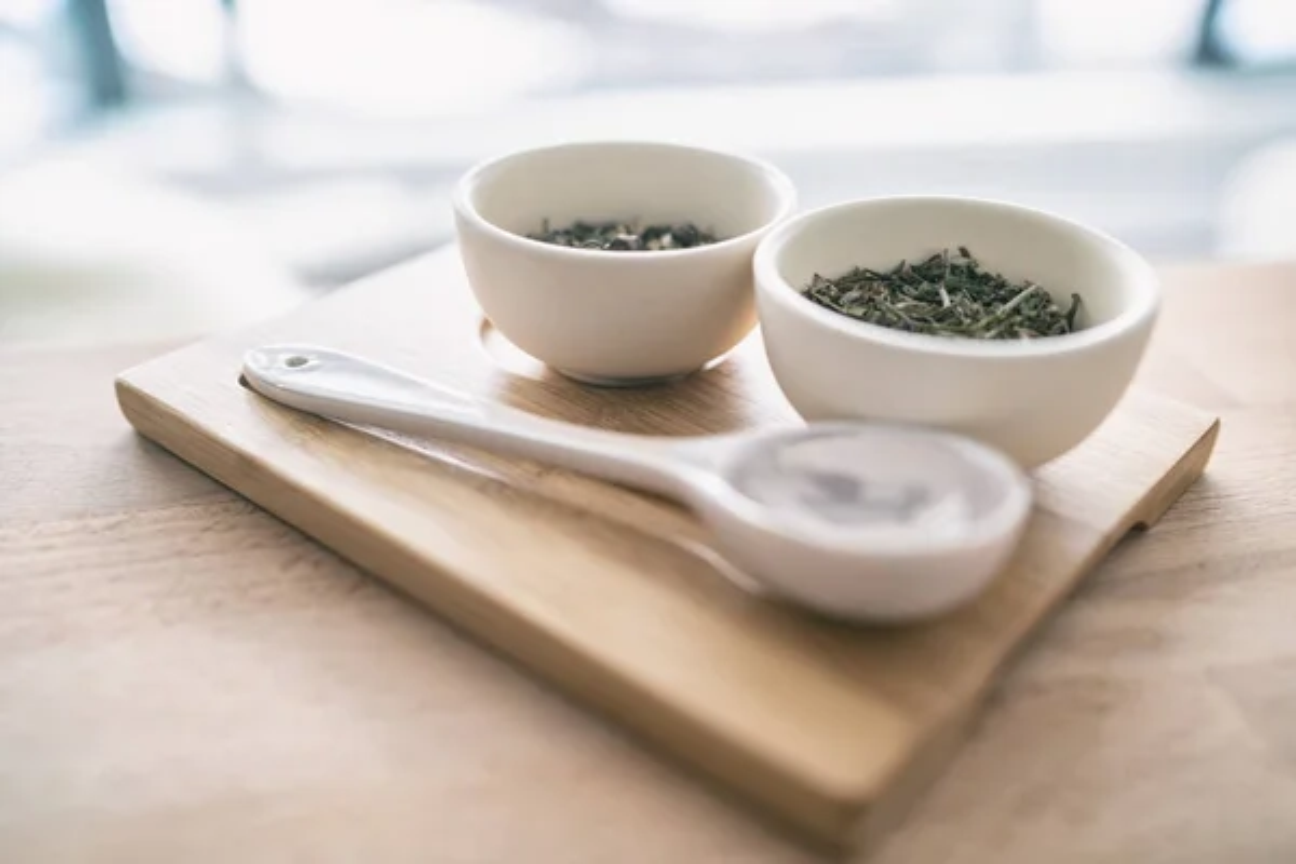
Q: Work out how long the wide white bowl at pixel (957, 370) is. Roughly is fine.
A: 7 centimetres.
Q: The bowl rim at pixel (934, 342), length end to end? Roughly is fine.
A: 7 centimetres.
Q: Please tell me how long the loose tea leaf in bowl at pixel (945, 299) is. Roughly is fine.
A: 5 centimetres.
